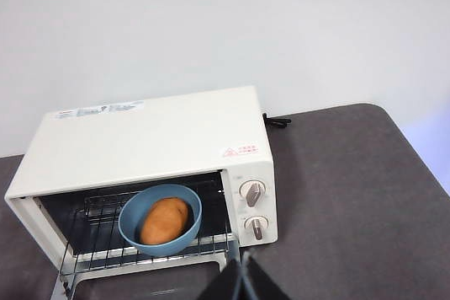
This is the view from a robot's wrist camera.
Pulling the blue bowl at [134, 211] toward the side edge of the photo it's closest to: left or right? left
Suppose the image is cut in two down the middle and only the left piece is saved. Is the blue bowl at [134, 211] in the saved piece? yes
